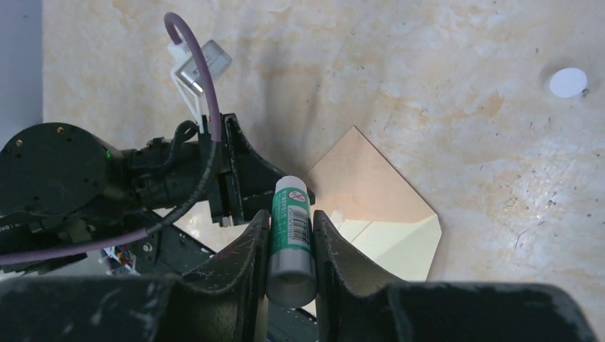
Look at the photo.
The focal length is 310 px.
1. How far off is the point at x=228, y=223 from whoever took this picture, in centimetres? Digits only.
26.6
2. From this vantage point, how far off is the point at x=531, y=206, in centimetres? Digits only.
24.3
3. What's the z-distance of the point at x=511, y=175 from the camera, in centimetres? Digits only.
24.7
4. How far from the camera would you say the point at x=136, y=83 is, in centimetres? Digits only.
43.3
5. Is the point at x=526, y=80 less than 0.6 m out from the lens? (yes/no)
yes
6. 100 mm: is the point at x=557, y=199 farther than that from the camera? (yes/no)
yes
